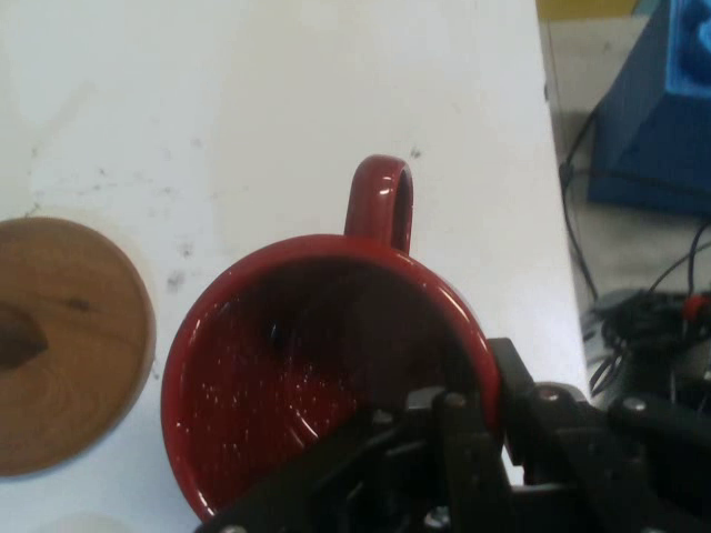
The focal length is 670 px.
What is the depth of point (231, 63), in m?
0.45
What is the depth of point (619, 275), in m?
1.14
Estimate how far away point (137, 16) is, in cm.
46.3
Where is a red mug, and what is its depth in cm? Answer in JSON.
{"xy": [278, 376], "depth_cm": 22.6}
